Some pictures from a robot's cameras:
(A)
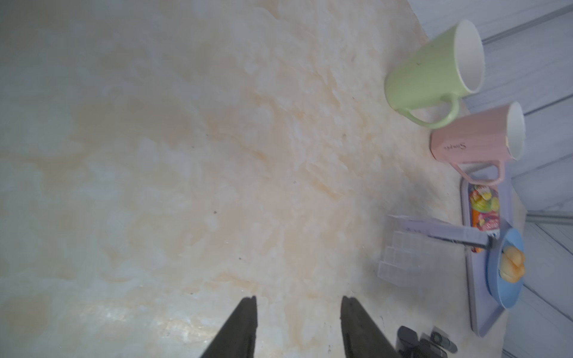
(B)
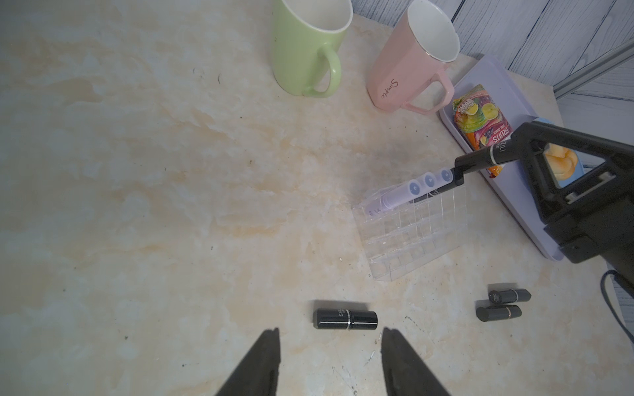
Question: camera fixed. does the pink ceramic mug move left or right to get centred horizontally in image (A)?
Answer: Left

